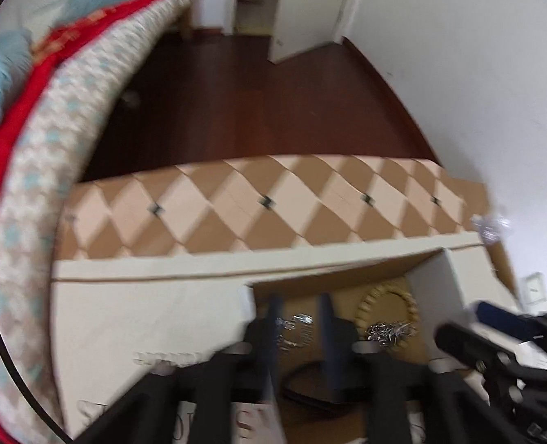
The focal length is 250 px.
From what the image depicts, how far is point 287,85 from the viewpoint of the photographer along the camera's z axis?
117.1 cm

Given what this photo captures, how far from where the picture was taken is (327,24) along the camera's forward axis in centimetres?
139.4

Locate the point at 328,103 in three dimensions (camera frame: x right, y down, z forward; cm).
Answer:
(26.6, -60.0, 113.9)

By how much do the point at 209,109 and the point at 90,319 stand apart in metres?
1.025

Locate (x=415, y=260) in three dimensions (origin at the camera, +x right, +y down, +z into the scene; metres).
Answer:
(0.126, 0.033, 0.197)

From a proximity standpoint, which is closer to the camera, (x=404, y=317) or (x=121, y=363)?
(x=121, y=363)

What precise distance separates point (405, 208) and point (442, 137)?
902 mm

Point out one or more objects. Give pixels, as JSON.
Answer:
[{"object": "silver chain", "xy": [295, 327]}]

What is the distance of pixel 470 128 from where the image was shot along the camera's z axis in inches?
28.22

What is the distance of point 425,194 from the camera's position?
0.309 metres

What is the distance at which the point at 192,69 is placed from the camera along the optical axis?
118.5 centimetres

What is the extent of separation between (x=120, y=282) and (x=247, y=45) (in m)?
1.734

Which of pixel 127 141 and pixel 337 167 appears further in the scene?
pixel 127 141

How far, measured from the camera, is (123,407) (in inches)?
1.82

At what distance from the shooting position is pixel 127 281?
210 mm

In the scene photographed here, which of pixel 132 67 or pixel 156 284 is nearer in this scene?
pixel 156 284

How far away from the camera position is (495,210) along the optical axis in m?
0.608

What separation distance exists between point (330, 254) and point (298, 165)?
0.381 feet
